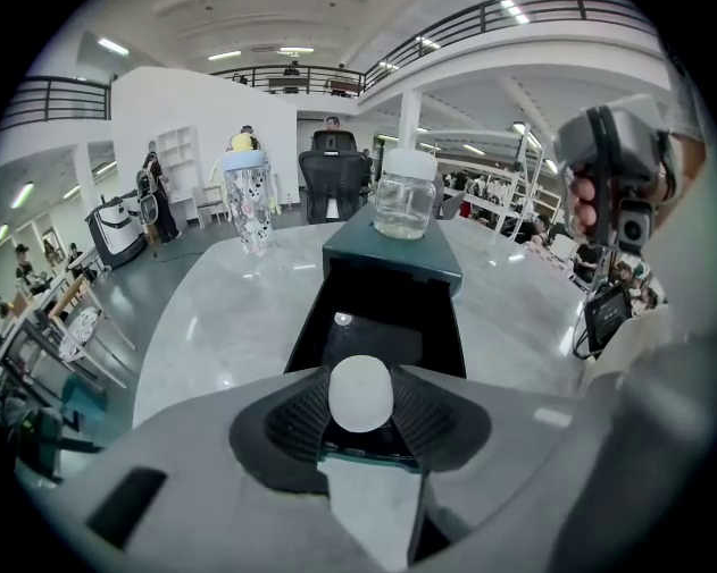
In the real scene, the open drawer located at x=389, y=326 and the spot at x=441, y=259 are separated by 11 centimeters, point to point.
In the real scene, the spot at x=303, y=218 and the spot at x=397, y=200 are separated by 315 centimeters, point to point.
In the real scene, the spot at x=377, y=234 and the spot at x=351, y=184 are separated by 129 centimeters, point to point.
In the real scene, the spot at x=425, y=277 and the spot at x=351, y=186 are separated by 137 centimeters, point to point.
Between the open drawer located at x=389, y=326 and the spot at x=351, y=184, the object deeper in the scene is the spot at x=351, y=184.
